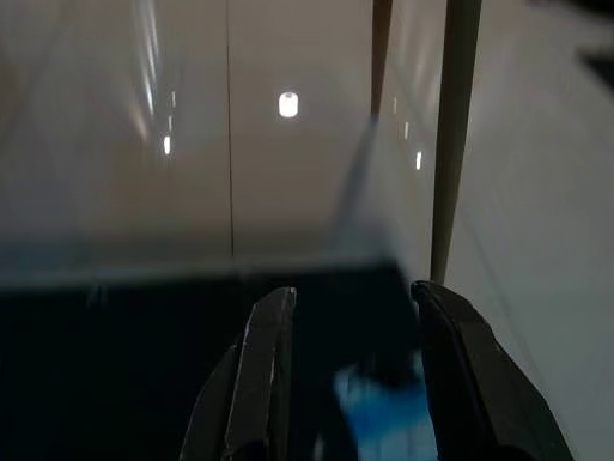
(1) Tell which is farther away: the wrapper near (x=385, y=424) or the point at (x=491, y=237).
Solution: the point at (x=491, y=237)
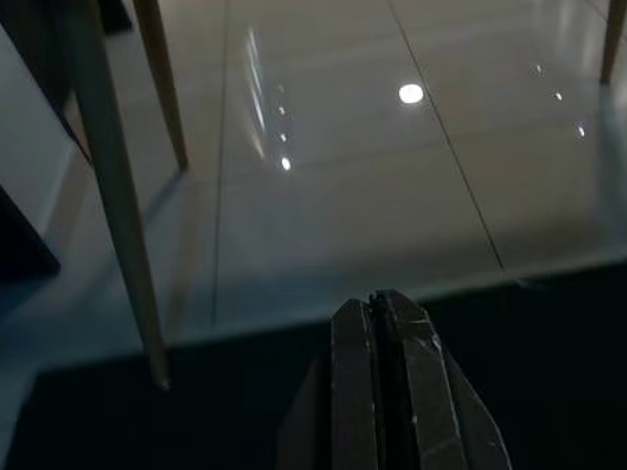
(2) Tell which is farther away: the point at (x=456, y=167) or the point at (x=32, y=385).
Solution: the point at (x=456, y=167)
